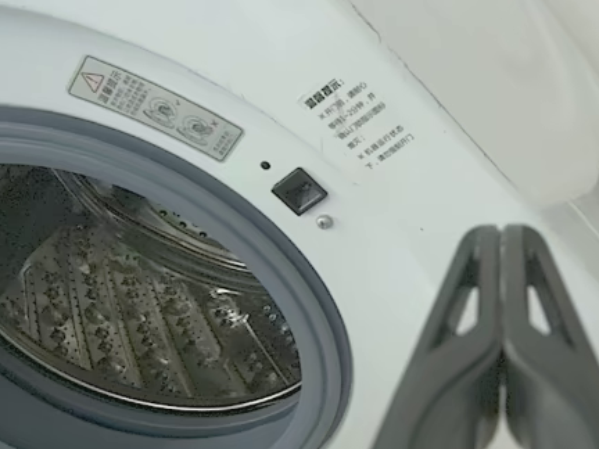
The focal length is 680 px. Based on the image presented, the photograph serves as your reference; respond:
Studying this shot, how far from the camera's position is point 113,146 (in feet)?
1.309

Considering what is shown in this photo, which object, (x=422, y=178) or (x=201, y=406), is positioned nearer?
(x=422, y=178)

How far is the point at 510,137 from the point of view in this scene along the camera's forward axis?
0.370 metres

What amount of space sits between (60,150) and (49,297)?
437 mm

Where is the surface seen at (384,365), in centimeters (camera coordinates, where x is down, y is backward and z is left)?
(9.1, -45.0, -5.5)

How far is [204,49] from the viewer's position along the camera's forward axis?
32.8cm

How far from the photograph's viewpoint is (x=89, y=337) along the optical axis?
80.7 centimetres

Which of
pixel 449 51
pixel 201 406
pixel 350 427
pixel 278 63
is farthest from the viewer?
pixel 201 406

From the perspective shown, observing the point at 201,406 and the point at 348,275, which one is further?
the point at 201,406

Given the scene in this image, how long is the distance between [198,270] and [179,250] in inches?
1.45

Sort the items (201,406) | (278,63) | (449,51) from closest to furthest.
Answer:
1. (278,63)
2. (449,51)
3. (201,406)

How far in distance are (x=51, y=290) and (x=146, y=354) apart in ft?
0.389

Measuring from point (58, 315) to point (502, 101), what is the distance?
0.567 metres

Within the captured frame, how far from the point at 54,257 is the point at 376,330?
509 millimetres

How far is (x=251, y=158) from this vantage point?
382 millimetres

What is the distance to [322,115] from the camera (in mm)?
333

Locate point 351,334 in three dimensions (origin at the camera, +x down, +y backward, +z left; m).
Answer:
(0.069, -0.442, -0.033)

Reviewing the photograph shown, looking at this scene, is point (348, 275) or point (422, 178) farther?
point (348, 275)

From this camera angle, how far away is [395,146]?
13.05 inches

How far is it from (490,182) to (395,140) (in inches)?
2.01

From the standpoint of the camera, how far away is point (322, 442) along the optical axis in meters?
0.506

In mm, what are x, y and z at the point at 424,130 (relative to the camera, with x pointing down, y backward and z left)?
(-45, -323, -58)

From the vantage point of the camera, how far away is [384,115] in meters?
0.324
